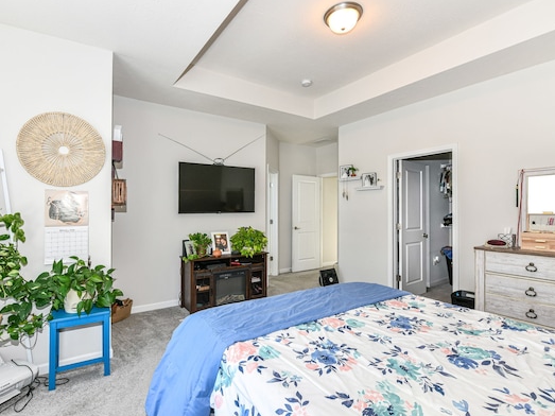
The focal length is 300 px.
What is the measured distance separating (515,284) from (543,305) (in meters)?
0.21

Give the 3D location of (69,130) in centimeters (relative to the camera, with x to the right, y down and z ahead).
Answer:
(-165, -62, 222)

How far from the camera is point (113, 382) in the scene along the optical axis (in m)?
2.09

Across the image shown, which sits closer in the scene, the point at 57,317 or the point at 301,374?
the point at 301,374

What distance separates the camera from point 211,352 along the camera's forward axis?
4.24ft

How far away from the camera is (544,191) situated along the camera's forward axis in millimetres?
2872

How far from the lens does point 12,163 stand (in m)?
2.03

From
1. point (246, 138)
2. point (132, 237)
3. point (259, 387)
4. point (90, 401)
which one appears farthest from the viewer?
point (246, 138)

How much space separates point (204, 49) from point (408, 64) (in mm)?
2076

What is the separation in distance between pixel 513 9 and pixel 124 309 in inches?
177

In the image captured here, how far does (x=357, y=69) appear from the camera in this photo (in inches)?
132

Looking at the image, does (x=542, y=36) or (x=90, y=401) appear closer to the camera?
(x=90, y=401)

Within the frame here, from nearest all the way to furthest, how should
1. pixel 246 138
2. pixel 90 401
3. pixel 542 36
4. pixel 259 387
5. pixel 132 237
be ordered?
pixel 259 387 → pixel 90 401 → pixel 542 36 → pixel 132 237 → pixel 246 138

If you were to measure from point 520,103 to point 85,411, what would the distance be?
432cm

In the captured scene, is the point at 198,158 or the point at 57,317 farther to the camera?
the point at 198,158

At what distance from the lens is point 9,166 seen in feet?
6.63

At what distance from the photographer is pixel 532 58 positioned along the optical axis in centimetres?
276

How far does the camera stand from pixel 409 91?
3.37m

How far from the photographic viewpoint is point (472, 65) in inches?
111

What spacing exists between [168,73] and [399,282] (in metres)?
3.77

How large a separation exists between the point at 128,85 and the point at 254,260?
2563 millimetres

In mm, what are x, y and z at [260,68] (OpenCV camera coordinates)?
(-198, -1527, 3234)

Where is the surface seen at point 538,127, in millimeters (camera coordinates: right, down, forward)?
(2359, -732, 2903)
